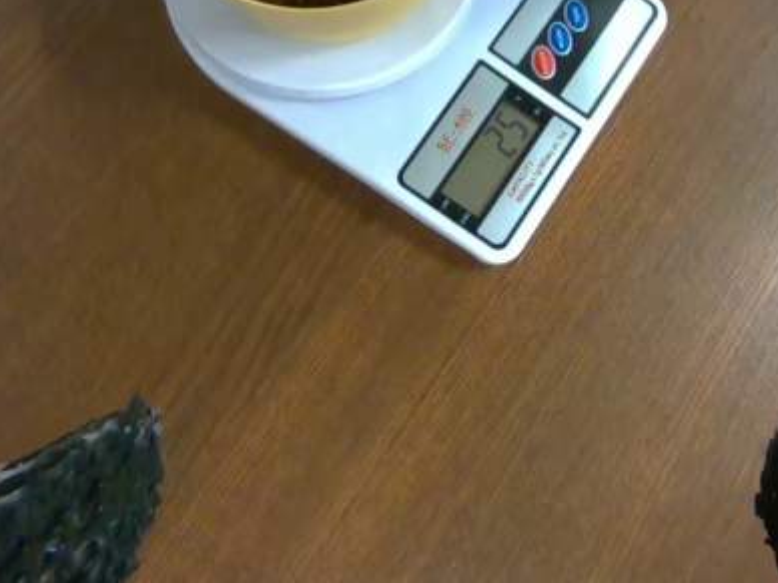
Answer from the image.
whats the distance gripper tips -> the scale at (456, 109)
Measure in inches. Approximately 8.2 inches.
